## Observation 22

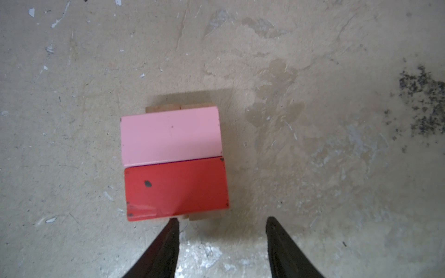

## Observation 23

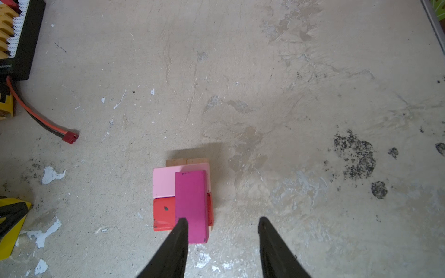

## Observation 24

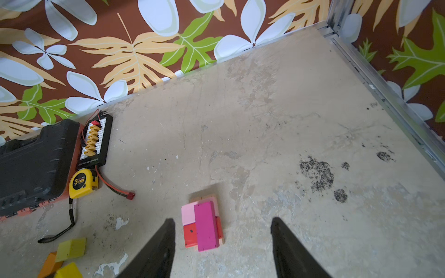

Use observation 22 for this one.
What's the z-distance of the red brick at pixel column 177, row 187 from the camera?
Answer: Approximately 9.2 cm.
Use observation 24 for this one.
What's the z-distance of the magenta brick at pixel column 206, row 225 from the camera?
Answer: Approximately 23.5 cm.
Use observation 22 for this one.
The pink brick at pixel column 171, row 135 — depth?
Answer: Approximately 9.4 cm.
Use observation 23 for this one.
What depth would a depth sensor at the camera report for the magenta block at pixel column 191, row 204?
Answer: Approximately 14.6 cm.
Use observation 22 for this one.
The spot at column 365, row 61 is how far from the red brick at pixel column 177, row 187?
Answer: Approximately 17.9 cm.
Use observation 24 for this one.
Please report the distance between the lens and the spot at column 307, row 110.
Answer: Approximately 31.9 cm.
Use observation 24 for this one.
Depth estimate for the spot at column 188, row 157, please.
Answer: Approximately 34.1 cm.
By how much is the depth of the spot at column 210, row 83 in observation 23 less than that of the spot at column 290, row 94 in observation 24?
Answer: 12.3 cm.
